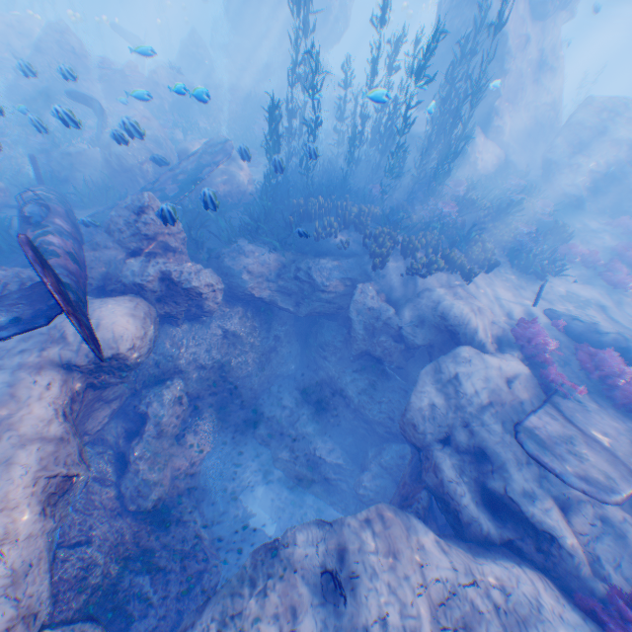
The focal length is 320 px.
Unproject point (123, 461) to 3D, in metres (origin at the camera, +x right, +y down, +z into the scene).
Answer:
(-4.90, 3.71, 8.05)

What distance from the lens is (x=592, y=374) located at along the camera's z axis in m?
8.55

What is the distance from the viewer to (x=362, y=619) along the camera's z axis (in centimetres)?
497

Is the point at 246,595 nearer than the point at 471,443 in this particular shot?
Yes

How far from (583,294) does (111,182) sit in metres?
19.8

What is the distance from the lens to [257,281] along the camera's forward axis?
10.5m

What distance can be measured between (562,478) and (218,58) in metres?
39.8

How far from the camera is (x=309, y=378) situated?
43.1 feet

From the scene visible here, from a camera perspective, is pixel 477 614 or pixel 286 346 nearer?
pixel 477 614

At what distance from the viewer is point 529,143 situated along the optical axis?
2005 cm

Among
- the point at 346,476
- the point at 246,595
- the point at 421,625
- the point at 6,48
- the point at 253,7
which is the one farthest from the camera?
the point at 253,7

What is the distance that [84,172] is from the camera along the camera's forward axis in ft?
45.2

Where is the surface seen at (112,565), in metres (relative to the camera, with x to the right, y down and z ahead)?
(-4.27, 5.22, 6.62)

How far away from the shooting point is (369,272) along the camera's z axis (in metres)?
11.0

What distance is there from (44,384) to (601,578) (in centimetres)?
1078

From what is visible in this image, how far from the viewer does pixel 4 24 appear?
21703mm

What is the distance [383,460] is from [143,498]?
6.87 meters

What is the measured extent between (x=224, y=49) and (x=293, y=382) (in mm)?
32959

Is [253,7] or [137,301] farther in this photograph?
[253,7]

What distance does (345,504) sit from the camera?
11633 mm

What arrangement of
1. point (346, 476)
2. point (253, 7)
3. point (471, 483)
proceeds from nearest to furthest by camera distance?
point (471, 483)
point (346, 476)
point (253, 7)

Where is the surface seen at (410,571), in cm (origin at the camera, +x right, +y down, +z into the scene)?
(162, 439, 544)

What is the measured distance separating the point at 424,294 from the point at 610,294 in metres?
8.30
